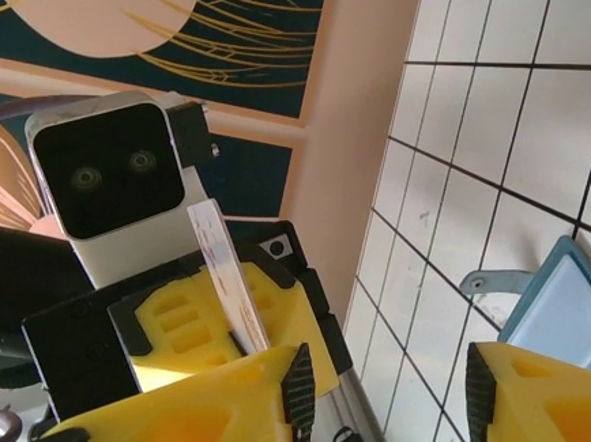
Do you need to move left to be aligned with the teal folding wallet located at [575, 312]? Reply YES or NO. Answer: NO
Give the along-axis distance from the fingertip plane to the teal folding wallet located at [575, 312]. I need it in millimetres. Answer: Around 183 millimetres
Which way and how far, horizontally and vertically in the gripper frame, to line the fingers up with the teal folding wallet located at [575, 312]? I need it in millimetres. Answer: Right 117 millimetres; down 145 millimetres
